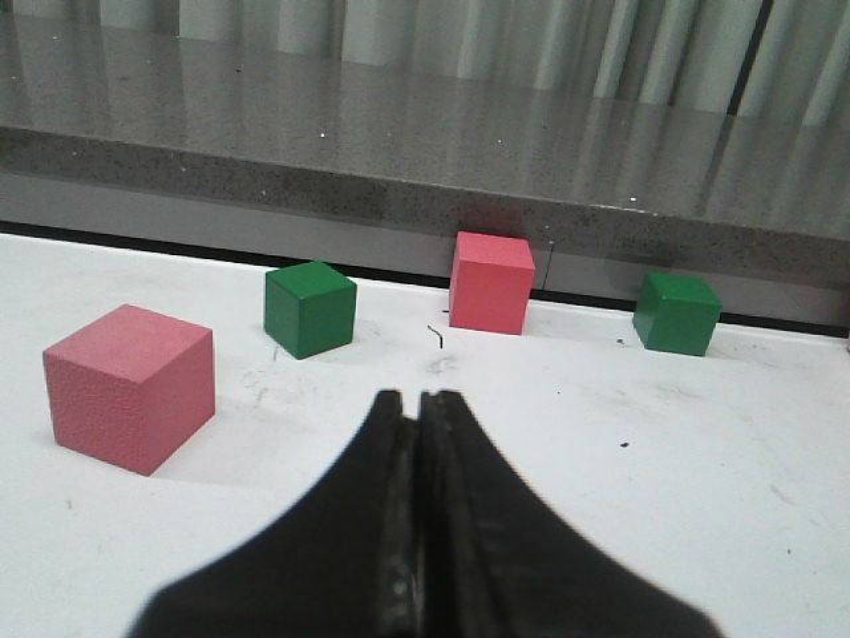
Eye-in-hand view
Always grabbing the leftmost remaining item in view, which of the green cube located at <311, 299> or the pink cube located at <130, 379> gets picked second?
the green cube
Which way would a fan aimed from the pink cube located at <130, 379> at the green cube located at <311, 299> push the air, right or left as seen by the camera?
right
